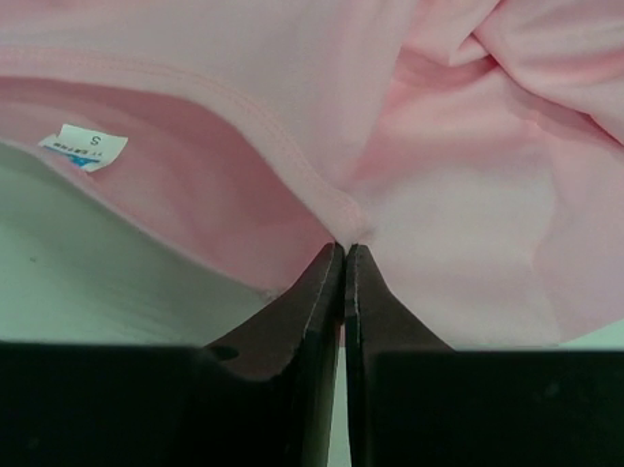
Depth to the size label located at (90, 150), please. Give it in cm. Close to 22.8 centimeters.
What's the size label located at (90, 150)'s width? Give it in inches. It's about 0.6 inches across.
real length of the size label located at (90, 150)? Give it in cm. About 3.0 centimeters.
